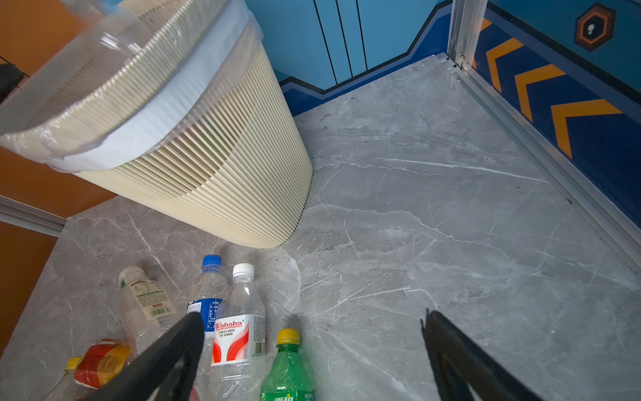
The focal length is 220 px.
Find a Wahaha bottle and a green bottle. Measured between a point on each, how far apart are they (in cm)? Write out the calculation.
Wahaha bottle: at (239, 369), depth ≈ 27.0 cm
Green bottle: at (288, 383), depth ≈ 25.4 cm
Gap in the image plane ≈ 6.1 cm
Depth gap = 27.0 − 25.4 = 1.6 cm
Total distance = √(gap in the image plane² + depth gap²) = √(6.1² + 1.6²) = 6.3 cm
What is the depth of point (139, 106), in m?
0.155
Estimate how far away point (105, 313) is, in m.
0.461
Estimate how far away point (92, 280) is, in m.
0.521
